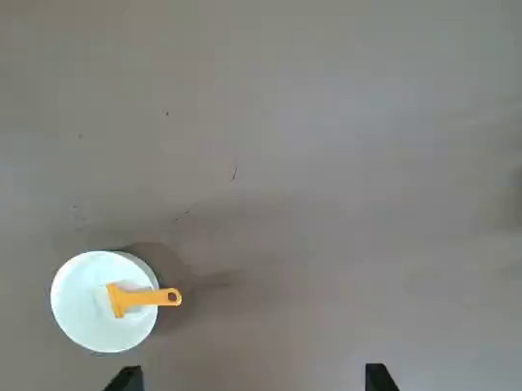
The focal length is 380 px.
the plate at x=90, y=317 side-to-side offset: Left by 8.5 inches
end effector to the plate at x=90, y=317 axial: 11.2 inches
